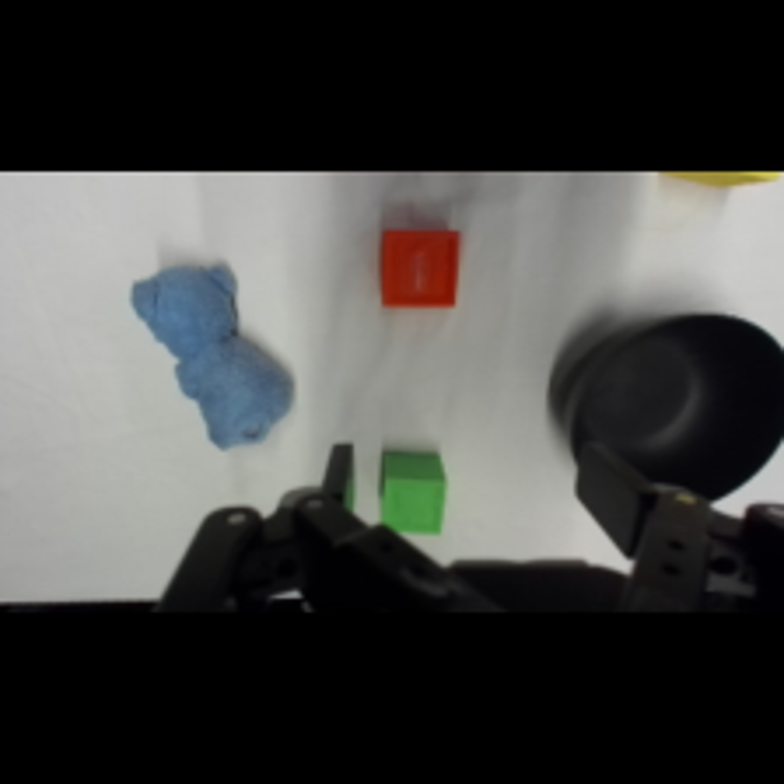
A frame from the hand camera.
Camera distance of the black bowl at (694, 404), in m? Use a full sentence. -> The z-distance from the camera to the black bowl at (694, 404) is 0.390 m.
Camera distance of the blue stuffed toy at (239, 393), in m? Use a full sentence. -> The z-distance from the camera to the blue stuffed toy at (239, 393) is 0.338 m.
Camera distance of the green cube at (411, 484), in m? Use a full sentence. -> The z-distance from the camera to the green cube at (411, 484) is 0.377 m.
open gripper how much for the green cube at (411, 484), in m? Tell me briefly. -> The width of the green cube at (411, 484) is 0.056 m.
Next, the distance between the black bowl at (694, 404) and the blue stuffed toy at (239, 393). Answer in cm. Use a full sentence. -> As the crow flies, the black bowl at (694, 404) to the blue stuffed toy at (239, 393) is 40.4 cm.
